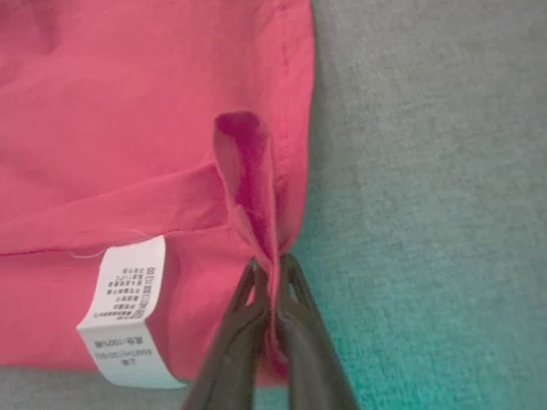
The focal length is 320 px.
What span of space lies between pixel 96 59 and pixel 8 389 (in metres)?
0.169

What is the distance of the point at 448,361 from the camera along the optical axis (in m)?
0.096

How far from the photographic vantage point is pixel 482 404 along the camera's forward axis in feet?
0.298

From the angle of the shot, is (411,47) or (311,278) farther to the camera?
(411,47)

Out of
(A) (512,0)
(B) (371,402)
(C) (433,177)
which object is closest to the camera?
(B) (371,402)

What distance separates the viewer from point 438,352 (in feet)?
0.321

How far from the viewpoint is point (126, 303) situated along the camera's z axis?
0.100 metres

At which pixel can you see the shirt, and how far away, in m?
[50,111], 0.167 m

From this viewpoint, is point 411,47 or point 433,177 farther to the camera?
point 411,47

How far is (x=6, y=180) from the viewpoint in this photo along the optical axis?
15.8 cm

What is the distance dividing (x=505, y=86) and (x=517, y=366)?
4.01 inches

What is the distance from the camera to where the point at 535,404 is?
8.8 centimetres

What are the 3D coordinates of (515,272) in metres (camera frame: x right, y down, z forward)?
(0.079, 0.022, 0.101)

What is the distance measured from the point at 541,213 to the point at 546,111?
41 mm

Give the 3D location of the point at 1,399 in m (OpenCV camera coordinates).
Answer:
(-0.121, 0.086, 0.124)

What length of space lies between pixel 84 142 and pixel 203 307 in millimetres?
106

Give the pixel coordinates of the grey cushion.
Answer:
(498, 176)

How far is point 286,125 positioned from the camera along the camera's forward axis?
0.441ft

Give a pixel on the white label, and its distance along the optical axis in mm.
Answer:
[127, 309], 98 mm

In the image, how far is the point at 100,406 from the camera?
0.115 meters
